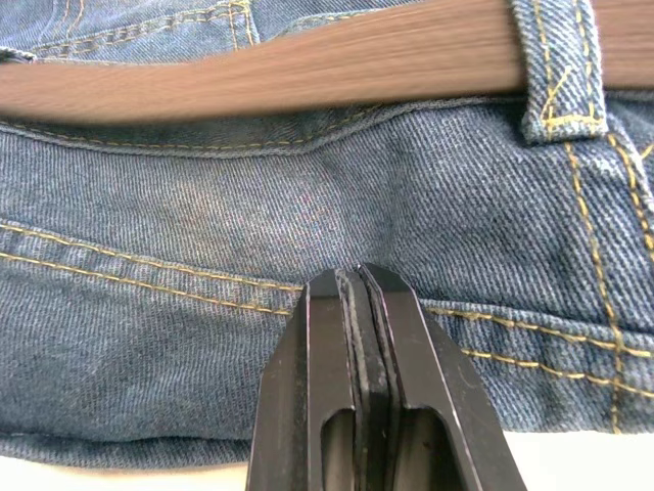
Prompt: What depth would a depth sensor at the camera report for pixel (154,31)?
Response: Pixel (154,31) sits about 14.8 centimetres away.

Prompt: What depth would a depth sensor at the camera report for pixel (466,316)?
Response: Pixel (466,316) sits about 8.1 centimetres away.

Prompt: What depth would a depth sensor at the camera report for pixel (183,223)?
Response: Pixel (183,223) sits about 10.8 centimetres away.

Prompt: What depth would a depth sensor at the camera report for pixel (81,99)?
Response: Pixel (81,99) sits about 11.3 centimetres away.

